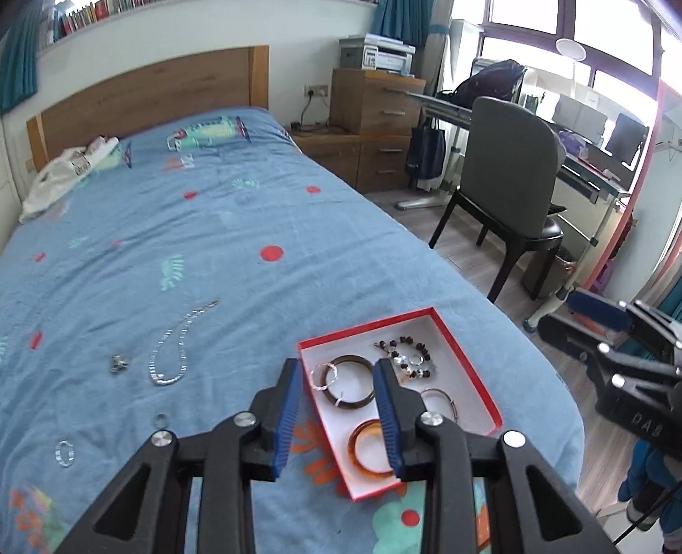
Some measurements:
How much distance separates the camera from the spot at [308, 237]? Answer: 58 centimetres
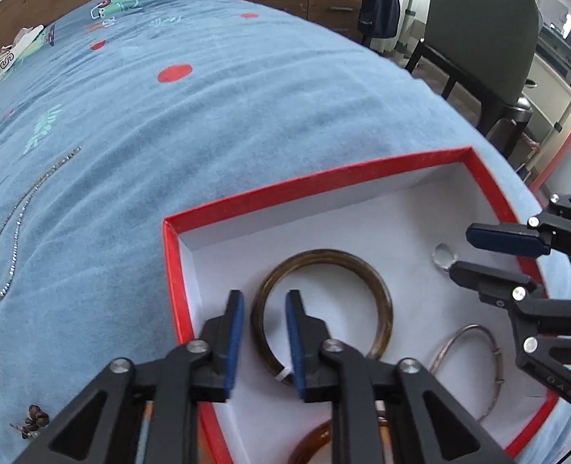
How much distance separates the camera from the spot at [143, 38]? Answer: 34 centimetres
